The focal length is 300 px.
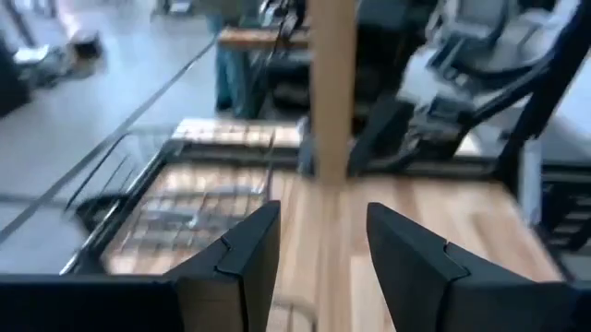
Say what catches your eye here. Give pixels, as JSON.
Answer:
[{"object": "held utensil", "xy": [333, 83]}]

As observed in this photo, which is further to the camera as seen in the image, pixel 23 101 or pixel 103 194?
pixel 23 101

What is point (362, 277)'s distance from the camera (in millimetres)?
460

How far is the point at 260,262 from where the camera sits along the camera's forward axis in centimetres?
7.3

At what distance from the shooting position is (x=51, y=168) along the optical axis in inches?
80.13

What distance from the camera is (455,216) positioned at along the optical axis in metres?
0.552

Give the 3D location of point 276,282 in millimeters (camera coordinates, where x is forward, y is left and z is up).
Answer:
(453, 32, -174)

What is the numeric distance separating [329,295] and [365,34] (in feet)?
1.160

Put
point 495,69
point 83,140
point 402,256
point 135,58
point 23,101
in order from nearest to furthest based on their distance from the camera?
point 402,256
point 495,69
point 83,140
point 23,101
point 135,58

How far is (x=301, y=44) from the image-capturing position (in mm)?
1454

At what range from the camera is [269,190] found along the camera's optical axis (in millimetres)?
616

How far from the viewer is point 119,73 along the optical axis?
10.790 feet

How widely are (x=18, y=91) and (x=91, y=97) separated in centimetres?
62.0

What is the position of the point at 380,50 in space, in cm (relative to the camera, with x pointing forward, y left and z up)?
(24.9, -7.0, 9.9)

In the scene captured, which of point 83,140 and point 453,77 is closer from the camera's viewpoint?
point 453,77

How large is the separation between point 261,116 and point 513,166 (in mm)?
1685

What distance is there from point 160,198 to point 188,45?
385.8cm

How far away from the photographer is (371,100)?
269 millimetres
